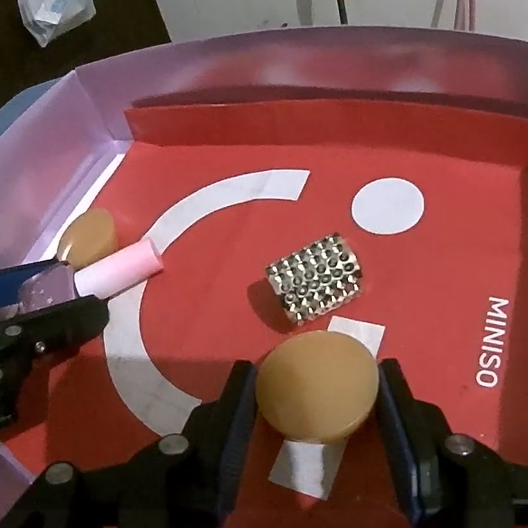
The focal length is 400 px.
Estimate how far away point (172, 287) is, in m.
0.171
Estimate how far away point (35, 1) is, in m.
0.594
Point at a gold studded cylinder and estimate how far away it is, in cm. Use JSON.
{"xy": [317, 285], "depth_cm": 13.5}
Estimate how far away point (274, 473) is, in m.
0.117
